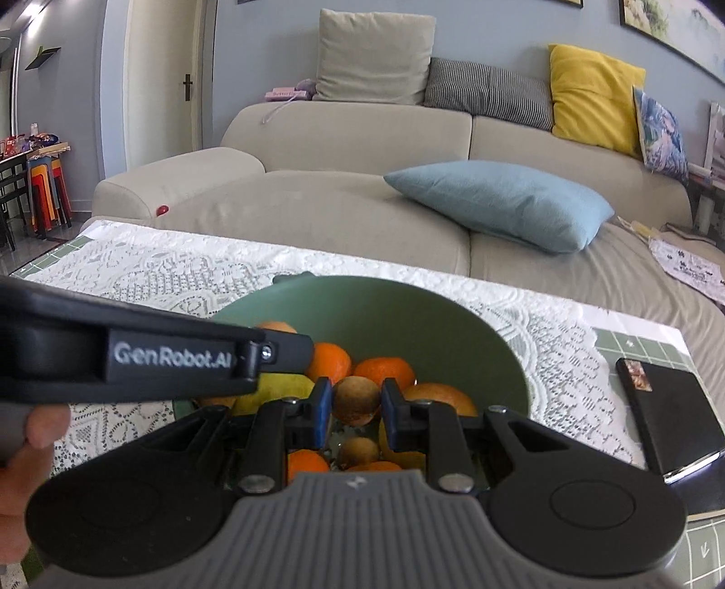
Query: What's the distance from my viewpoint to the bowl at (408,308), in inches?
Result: 10.0
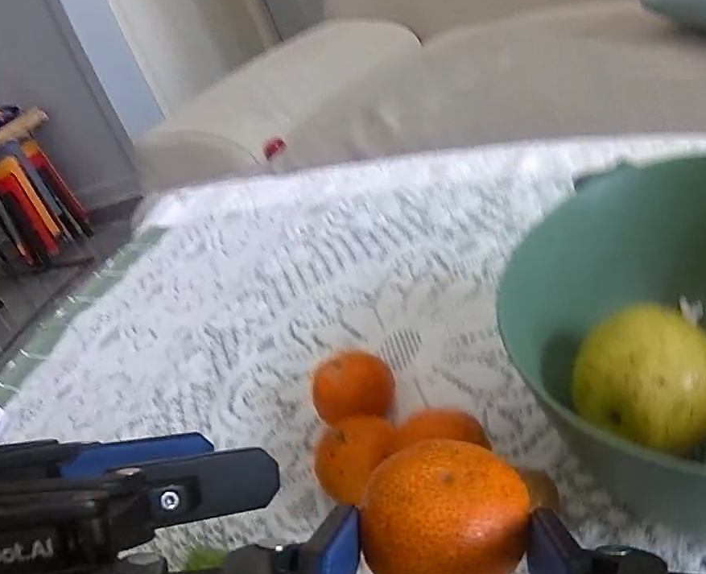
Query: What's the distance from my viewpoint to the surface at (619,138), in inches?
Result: 19.1
